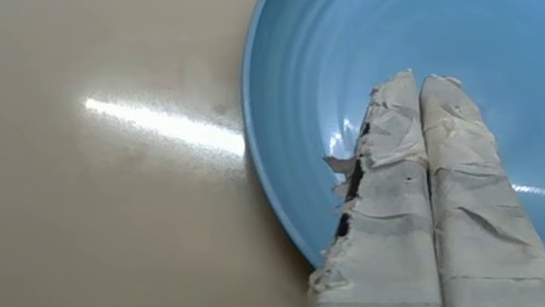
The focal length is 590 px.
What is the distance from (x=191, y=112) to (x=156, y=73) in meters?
0.021

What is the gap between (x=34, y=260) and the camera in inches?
8.66

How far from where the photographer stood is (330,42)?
23.8 centimetres

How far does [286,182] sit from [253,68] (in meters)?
0.042

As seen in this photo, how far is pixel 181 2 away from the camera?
0.247 metres

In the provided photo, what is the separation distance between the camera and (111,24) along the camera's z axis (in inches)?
9.59

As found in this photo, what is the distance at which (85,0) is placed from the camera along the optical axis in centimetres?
24.6

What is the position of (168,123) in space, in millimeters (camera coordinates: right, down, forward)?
(-39, -12, 234)

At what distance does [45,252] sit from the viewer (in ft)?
0.724

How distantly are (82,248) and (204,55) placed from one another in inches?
3.33

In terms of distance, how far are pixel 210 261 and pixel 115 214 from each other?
3.8 cm

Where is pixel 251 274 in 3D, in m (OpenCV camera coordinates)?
(-0.007, 0.044, 0.219)

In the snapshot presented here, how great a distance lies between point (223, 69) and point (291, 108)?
0.111 feet

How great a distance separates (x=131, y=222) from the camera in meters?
0.224

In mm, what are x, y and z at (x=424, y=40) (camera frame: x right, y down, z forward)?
(65, -48, 242)

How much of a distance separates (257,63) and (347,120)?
0.042 meters

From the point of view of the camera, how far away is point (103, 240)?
222 mm

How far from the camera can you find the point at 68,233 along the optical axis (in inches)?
8.76
